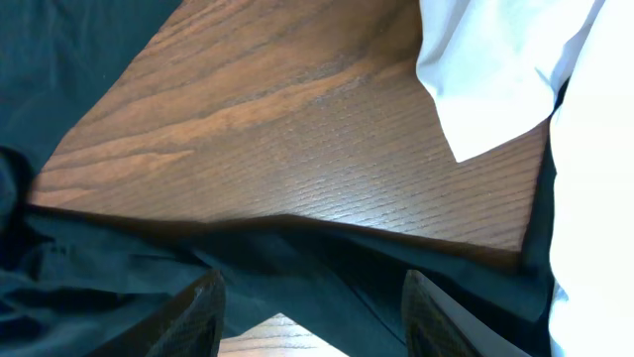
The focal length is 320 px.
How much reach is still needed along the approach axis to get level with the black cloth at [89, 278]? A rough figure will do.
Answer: 5 inches
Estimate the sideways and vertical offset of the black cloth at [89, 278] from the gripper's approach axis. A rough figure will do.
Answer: Left by 8 inches, down by 5 inches
